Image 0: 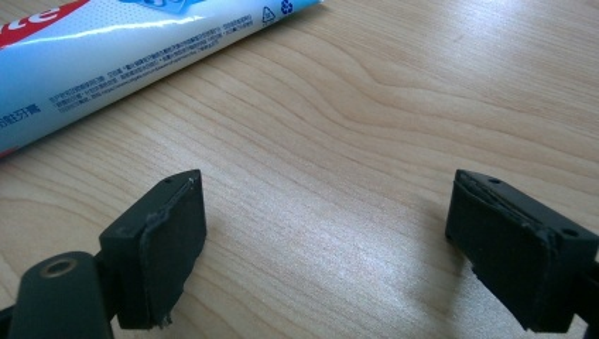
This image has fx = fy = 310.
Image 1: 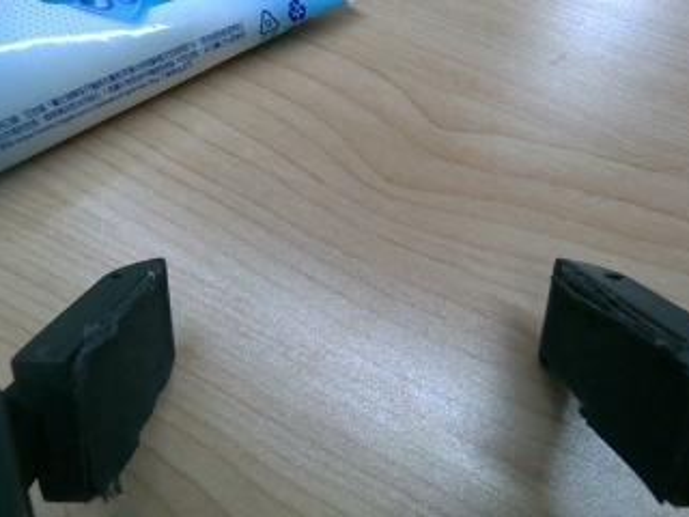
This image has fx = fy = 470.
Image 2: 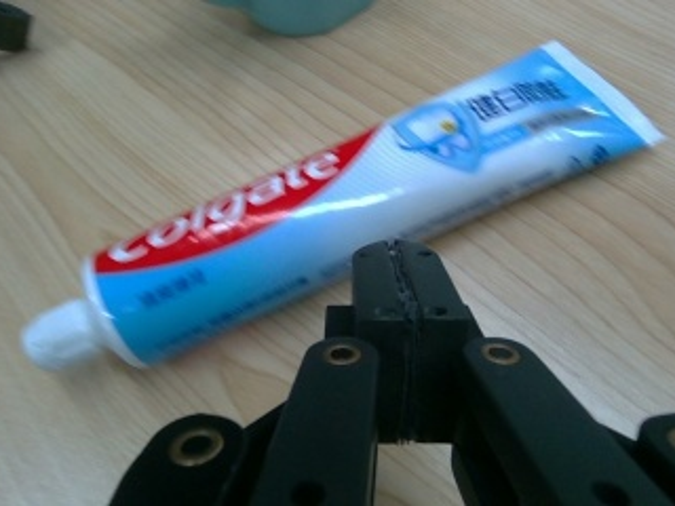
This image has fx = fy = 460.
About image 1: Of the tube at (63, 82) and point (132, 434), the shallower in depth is point (132, 434).
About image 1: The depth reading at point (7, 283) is 0.107 meters.
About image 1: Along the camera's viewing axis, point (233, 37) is 0.133 meters out.
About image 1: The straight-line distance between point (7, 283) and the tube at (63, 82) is 0.051 meters.
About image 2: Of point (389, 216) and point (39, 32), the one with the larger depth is point (39, 32).
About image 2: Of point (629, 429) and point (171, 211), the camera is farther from point (171, 211).
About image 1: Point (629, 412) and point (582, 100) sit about 0.106 meters from each other.
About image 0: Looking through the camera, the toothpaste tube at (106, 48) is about 0.111 meters away.
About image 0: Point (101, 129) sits 0.124 meters from the camera.
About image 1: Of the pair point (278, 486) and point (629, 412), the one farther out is point (278, 486).
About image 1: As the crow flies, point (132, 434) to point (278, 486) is 0.034 meters.
